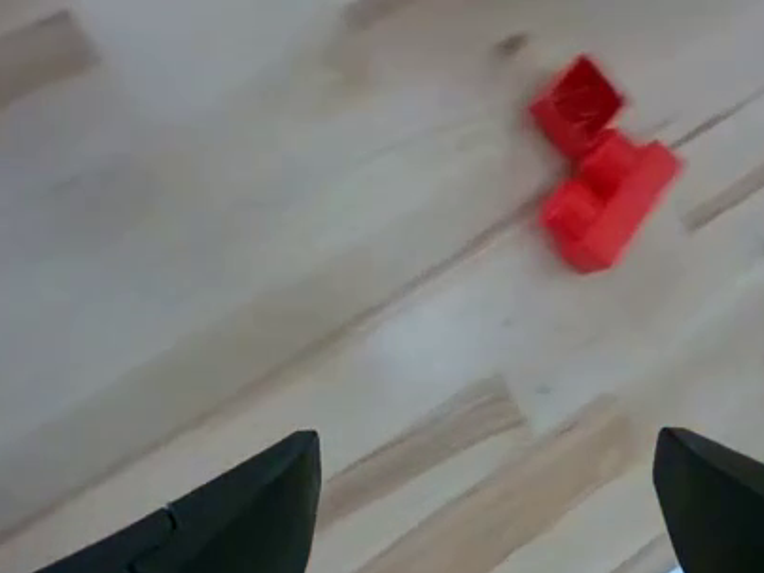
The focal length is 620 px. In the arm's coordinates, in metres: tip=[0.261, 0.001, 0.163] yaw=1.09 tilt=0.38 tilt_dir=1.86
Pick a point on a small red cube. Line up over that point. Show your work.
Small red cube: pixel (579, 103)
Going straight down, the gripper lands at: (355, 356)
Offset right in the image ≈ 0.102 m
Offset up in the image ≈ 0.115 m
Image right, in the arm's axes = (cos(yaw), sin(yaw)) = (cos(1.09), sin(1.09)) = (0.462, 0.887)
Image up, in the arm's axes = (-sin(yaw), cos(yaw)) = (-0.887, 0.462)
Move = offset right × image right + offset up × image up = 0.102 × (0.462, 0.887) + 0.115 × (-0.887, 0.462) = (-0.055, 0.144) m
New position = tip + move = (0.261, 0.001) + (-0.055, 0.144) = (0.206, 0.145) m
Distance to move = √((-0.055)² + 0.144²) = 0.154 m
Lined up before moving (within 0.02 m)? 0.154 ≥ 0.02, so no
